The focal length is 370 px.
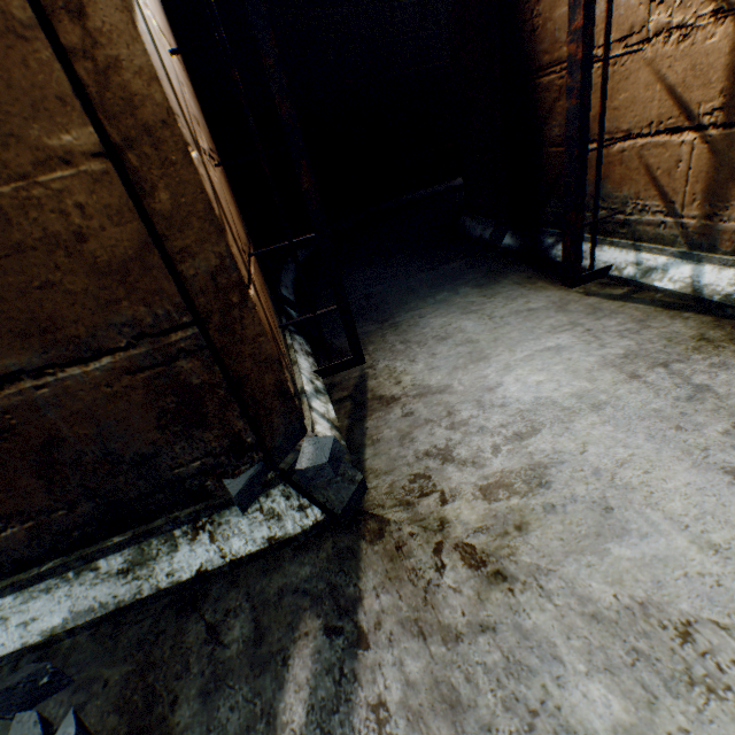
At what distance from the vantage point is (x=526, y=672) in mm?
650

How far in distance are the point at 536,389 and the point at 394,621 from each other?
0.87 meters

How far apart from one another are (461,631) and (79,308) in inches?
38.0

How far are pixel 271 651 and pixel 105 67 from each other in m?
1.12

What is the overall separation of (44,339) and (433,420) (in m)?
1.05

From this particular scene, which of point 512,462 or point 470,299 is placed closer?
point 512,462

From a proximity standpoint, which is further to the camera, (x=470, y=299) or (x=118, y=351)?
(x=470, y=299)

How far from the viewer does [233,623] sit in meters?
0.85

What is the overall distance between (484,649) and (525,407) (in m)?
0.73

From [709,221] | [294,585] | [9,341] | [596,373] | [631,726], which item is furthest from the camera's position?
[709,221]

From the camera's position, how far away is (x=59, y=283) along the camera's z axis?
666 millimetres

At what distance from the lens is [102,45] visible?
1.90 ft

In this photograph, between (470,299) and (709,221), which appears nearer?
(709,221)

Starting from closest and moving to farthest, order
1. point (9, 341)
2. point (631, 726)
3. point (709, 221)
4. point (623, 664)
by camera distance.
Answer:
point (631, 726), point (623, 664), point (9, 341), point (709, 221)

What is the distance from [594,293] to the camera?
5.82 feet

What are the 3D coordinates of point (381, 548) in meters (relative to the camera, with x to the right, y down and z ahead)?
(0.04, 0.45, 0.92)

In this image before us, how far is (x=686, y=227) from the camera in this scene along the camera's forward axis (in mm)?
1514

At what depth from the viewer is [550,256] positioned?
2.20m

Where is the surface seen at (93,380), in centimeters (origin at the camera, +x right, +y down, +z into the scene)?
(-56, 3, 75)

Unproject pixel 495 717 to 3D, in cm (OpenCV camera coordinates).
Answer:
(21, 58, 61)

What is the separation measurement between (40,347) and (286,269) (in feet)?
8.96

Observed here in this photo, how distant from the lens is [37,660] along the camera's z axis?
0.88 m

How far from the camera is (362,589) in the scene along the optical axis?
84 centimetres
